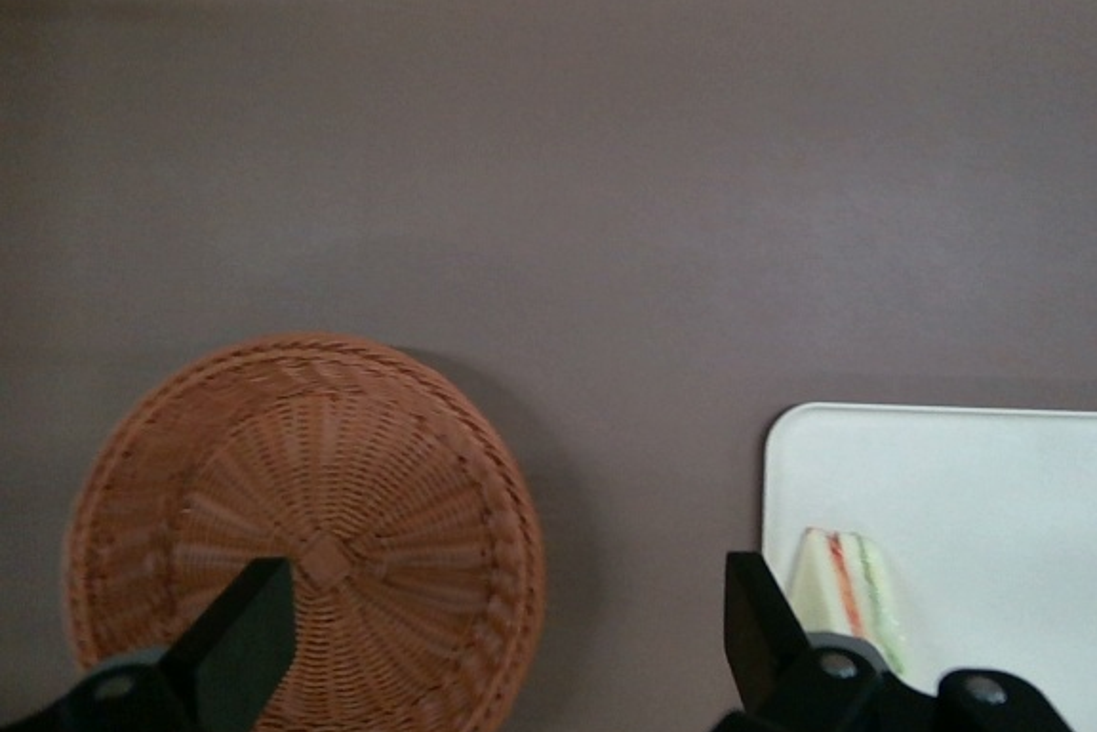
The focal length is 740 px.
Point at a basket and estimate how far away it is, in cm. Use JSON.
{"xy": [324, 450], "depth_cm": 48.7}
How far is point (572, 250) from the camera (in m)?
0.500
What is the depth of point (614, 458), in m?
0.493
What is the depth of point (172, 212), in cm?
51.0
